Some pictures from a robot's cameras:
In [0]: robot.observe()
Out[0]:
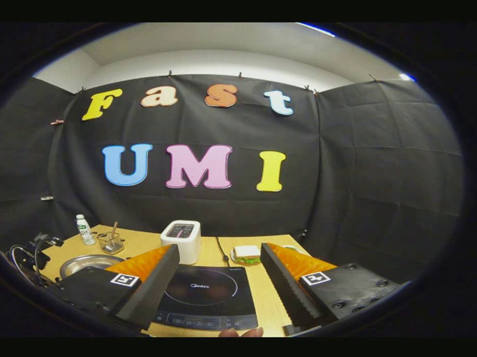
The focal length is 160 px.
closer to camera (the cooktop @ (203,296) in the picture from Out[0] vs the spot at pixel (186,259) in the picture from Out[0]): the cooktop @ (203,296) in the picture from Out[0]
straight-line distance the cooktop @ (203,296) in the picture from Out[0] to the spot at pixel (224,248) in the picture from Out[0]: 14.4 inches
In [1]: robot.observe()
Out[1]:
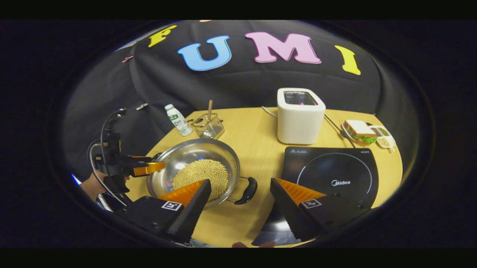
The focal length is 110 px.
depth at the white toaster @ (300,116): 9.3 inches
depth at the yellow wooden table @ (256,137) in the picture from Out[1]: 15.6 inches
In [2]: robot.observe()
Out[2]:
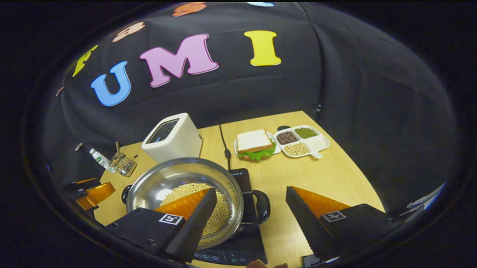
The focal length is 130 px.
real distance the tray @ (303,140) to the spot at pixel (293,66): 18.9 inches
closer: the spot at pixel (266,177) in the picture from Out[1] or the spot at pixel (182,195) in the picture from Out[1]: the spot at pixel (182,195) in the picture from Out[1]
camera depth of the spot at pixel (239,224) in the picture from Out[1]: 7.2 inches
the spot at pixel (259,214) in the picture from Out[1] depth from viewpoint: 7.7 inches
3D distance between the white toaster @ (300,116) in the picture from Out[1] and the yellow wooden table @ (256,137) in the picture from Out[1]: 7.5 inches
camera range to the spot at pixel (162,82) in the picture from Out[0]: 29.9 inches
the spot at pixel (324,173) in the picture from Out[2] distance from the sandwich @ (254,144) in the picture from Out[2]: 8.4 inches
